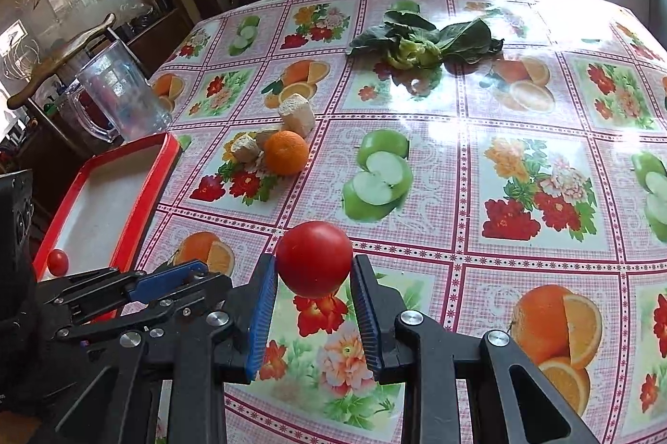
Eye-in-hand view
The red tomato at pixel (313, 255) and the leafy green vegetable at pixel (409, 40): which of them is farther from the lens? The leafy green vegetable is deeper.
Exceeds 2 inches in width: the red tomato at pixel (313, 255)? True or false? False
